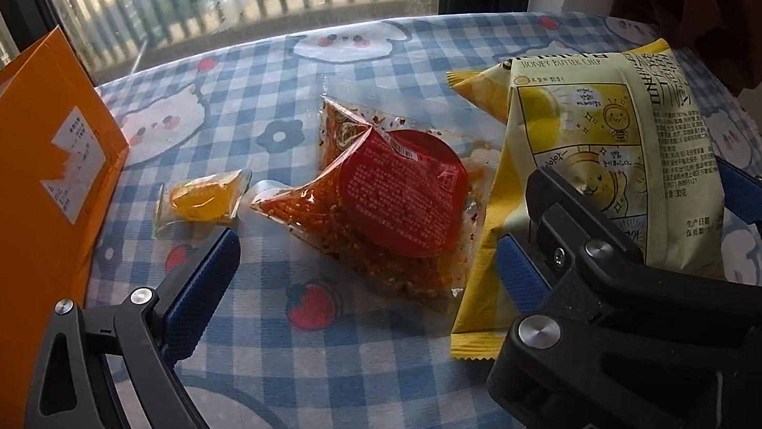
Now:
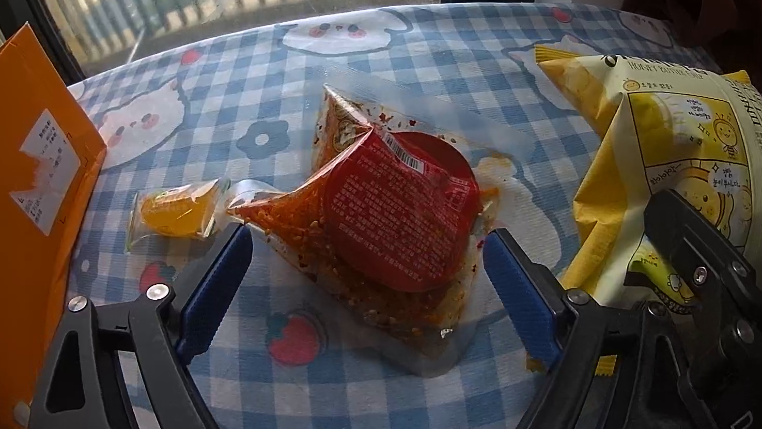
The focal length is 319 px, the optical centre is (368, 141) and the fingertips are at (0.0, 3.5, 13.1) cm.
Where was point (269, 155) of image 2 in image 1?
[286, 149]
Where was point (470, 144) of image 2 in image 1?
[463, 138]
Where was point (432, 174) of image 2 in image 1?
[425, 162]
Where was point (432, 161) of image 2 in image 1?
[424, 152]
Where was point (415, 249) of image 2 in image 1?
[420, 222]
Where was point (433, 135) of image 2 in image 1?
[422, 131]
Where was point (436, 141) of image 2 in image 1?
[425, 135]
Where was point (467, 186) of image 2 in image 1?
[456, 170]
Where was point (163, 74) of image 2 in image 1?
[181, 80]
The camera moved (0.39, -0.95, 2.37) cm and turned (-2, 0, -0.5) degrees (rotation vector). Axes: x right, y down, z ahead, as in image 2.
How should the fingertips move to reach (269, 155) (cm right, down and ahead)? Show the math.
Match in image 1: (286, 149)
Lens distortion: small
With the camera's turn undone = (286, 149) rotated by (2, 0, 0.5) degrees = (286, 137)
Disparity in y = 137 − 155 = -18 px
Pixels from centre = 137 − 141 = -4 px
Depth = (focal length × move down − pixels from centre × move ahead) / disparity = (319 × (-0.95) − (-4) × 2.37) / (-18) = (-303.05 − (-9.48)) / (-18) = -293.57 / (-18) = 16.3 cm
Right of the camera = (x − centre x) × depth / focal length = (269 − 368) × 16.3 / 319 = -5.1 cm
Down from the camera = (y − centre y) × depth / focal length = (155 − 141) × 16.3 / 319 = 0.7 cm
Offset = (right, down, depth) − fingertips = (-5.1, 0.7, 16.3) − (0.0, 3.5, 13.1) = (-5.1, -2.8, 3.2) cm
Between the fingers? no
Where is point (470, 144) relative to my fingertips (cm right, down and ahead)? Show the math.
Match in image 1: (463, 138)
Lens distortion: small
With the camera's turn undone = (463, 138) rotated by (2, 0, 0.5) degrees = (463, 128)
Disparity in y = 128 − 144 = -16 px
Pixels from centre = 128 − 141 = -13 px
Depth = (focal length × move down − pixels from centre × move ahead) / disparity = (319 × (-0.95) − (-13) × 2.37) / (-16) = (-303.05 − (-30.81)) / (-16) = -272.24 / (-16) = 17.0 cm
Right of the camera ≈ 5.7 cm
Down from the camera ≈ 0.2 cm
Offset = (right, down, depth) − fingertips = (5.7, 0.2, 17.0) − (0.0, 3.5, 13.1) = (5.7, -3.3, 3.9) cm
Between the fingers? no
